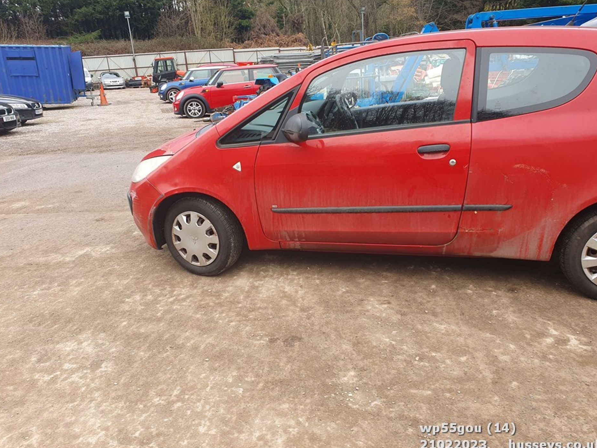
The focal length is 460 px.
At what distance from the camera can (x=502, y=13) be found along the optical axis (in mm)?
8717

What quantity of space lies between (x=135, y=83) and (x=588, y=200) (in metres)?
39.0

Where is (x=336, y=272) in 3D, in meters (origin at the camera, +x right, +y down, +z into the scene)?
(0.29, 0.37, 3.53)

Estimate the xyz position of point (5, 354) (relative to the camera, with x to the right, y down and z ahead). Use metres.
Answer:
(-1.24, 0.56, 1.94)

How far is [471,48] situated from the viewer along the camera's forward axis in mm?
2890

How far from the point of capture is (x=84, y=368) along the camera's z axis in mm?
2481

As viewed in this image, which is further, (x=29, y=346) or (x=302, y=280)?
(x=302, y=280)

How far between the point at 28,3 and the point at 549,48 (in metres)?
2.83

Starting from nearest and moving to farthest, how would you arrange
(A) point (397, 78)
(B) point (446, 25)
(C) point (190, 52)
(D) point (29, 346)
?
1. (D) point (29, 346)
2. (A) point (397, 78)
3. (B) point (446, 25)
4. (C) point (190, 52)

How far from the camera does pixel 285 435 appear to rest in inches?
76.8

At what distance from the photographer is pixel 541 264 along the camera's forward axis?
10.6ft

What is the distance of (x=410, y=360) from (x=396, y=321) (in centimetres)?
41

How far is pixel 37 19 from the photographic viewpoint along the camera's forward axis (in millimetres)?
2185

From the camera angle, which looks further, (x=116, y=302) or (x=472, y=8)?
(x=472, y=8)

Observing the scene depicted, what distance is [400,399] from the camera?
2.14 meters

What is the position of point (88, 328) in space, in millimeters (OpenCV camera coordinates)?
(-1331, 663, 2888)

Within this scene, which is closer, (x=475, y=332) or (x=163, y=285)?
(x=475, y=332)

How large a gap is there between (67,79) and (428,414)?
13924 mm

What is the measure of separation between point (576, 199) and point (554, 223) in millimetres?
221

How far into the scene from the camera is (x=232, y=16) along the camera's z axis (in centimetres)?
4111

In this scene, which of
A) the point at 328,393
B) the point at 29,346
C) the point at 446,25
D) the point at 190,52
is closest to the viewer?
the point at 328,393

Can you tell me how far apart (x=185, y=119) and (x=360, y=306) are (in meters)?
14.1

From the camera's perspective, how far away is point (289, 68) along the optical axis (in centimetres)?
2331
